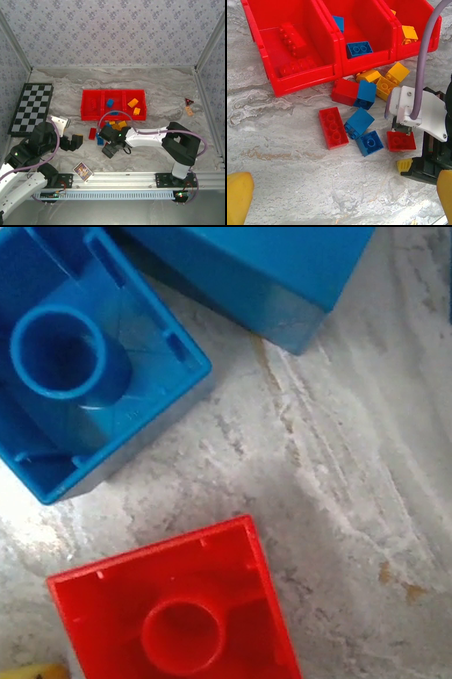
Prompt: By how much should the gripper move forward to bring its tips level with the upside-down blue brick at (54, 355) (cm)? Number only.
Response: 0.6

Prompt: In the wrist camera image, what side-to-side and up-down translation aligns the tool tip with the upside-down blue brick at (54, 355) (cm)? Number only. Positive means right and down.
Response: -3.5, -6.3

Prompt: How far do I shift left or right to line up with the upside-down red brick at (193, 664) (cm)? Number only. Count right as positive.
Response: -1.3

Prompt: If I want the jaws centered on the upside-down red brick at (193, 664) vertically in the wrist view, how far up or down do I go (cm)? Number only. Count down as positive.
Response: -1.8

